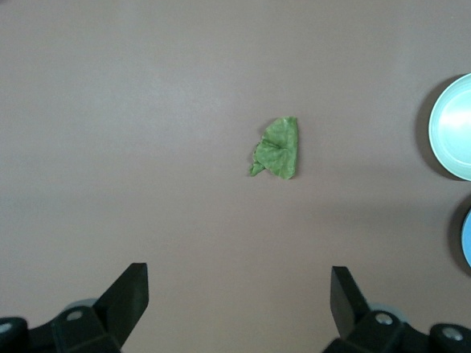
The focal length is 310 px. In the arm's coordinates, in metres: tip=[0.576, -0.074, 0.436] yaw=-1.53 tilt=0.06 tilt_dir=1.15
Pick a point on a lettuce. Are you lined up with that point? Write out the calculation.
Lettuce: pixel (276, 149)
Going straight down, the gripper lands at: (266, 181)
Error right in the image ≈ 0.021 m
Error up in the image ≈ 0.060 m
Image right, in the arm's axes = (cos(yaw), sin(yaw)) = (cos(-1.53), sin(-1.53)) = (0.041, -0.999)
Image up, in the arm's axes = (-sin(yaw), cos(yaw)) = (0.999, 0.041)
Move = error right * image right + error up * image up = 0.021 * (0.041, -0.999) + 0.060 * (0.999, 0.041) = (0.061, -0.019) m
Target = tip + move = (0.576, -0.074) + (0.061, -0.019) = (0.637, -0.093) m
Length of the move = sqrt(0.061^2 + (-0.019)^2) = 0.064 m
Lined up (within 0.02 m)? 0.064 >= 0.02, so no
